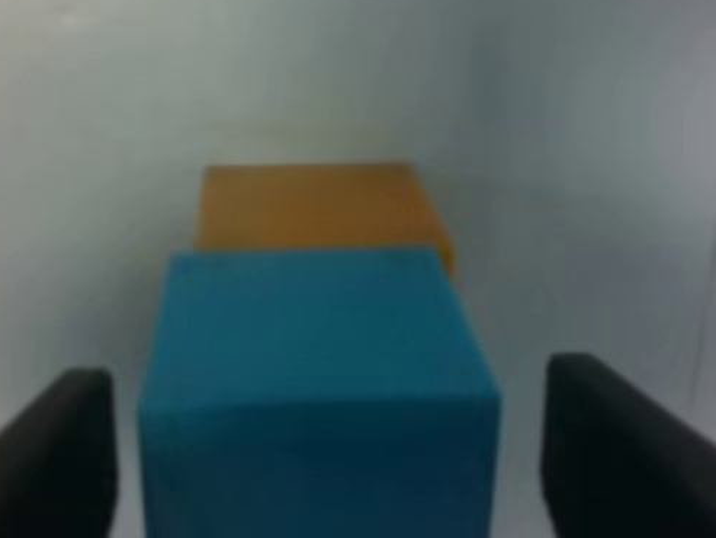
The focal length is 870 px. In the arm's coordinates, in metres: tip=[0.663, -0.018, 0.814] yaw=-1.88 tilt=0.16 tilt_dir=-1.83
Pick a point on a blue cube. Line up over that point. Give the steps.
Blue cube: pixel (320, 399)
Going straight down, the gripper lands at: (316, 419)
Error right in the image ≈ -0.001 m
Error up in the image ≈ 0.011 m
Image right, in the arm's axes = (cos(yaw), sin(yaw)) = (cos(-1.88), sin(-1.88)) = (-0.304, -0.953)
Image up, in the arm's axes = (-sin(yaw), cos(yaw)) = (0.953, -0.304)
Move = error right × image right + error up × image up = -0.001 × (-0.304, -0.953) + 0.011 × (0.953, -0.304) = (0.011, -0.002) m
Target = tip + move = (0.663, -0.018) + (0.011, -0.002) = (0.674, -0.020) m
Length of the move = √(0.011² + (-0.002)²) = 0.011 m
Lined up already (within 0.02 m)? 0.011 < 0.02, so yes
